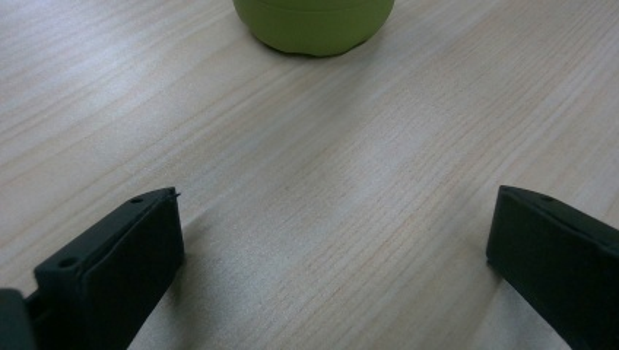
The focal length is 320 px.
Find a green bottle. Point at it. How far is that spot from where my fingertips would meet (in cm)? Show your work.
Where the fingertips would meet: pixel (338, 193), depth ≈ 11.2 cm
Green bottle: pixel (310, 26), depth ≈ 11.7 cm
Forward = object depth − fingertip depth = 11.7 − 11.2 = 0.5 cm
Right of the fingertips ≈ -1.0 cm
Down from the fingertips ≈ -6.1 cm
Total distance = √(forward² + right² + down²) = √(0.5² + (-1.0)² + (-6.1)²) = 6.2 cm
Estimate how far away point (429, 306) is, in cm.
9.0
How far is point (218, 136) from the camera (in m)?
0.116
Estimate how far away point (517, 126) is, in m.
0.119
